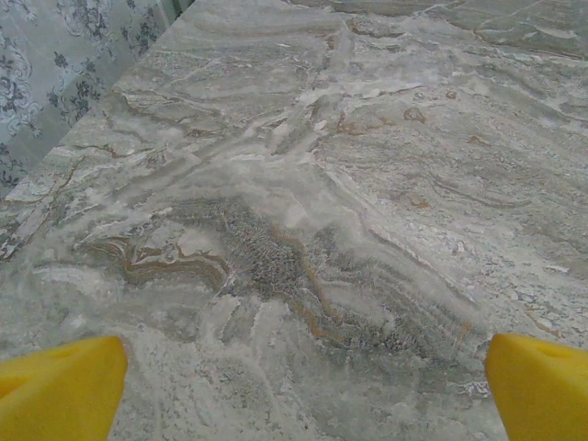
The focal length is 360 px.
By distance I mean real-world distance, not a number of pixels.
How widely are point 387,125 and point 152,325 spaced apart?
178mm

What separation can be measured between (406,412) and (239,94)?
0.23m

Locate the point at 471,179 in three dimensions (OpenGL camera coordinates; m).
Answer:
(0.095, 0.023, -0.197)

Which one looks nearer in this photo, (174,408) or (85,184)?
(174,408)

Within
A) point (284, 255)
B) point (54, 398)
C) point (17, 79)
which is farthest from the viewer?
point (17, 79)

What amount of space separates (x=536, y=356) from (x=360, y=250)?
4.11 inches

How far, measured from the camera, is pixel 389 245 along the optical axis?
17.7 cm

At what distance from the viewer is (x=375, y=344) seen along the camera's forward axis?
14.8 cm

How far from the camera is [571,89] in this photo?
0.24 m

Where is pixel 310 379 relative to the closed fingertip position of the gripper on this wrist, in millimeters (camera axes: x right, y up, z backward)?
(3, -28, -50)

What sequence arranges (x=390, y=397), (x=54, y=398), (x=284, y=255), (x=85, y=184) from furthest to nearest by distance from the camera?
1. (x=85, y=184)
2. (x=284, y=255)
3. (x=390, y=397)
4. (x=54, y=398)

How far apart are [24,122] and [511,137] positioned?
349mm

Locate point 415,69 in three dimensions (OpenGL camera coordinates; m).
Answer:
(0.087, 0.113, -0.267)

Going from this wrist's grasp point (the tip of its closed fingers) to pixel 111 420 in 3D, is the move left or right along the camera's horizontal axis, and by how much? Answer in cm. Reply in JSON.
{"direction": "left", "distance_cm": 4.8}

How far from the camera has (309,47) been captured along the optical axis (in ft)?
0.99

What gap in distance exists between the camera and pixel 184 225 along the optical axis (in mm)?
197

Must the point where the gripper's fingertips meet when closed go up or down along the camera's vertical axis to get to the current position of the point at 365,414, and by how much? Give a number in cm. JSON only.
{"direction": "down", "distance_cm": 3.7}

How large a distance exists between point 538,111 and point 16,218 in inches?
12.92

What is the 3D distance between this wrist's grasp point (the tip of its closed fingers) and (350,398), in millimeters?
58

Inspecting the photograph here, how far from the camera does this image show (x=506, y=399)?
0.281 feet

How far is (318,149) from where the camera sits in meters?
0.22

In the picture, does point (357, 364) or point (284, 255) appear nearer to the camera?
point (357, 364)

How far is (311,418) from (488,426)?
6.3cm

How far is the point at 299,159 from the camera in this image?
0.722ft

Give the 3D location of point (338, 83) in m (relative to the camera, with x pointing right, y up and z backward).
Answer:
(0.030, 0.102, -0.266)

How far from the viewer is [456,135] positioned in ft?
0.72

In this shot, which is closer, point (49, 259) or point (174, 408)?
point (174, 408)
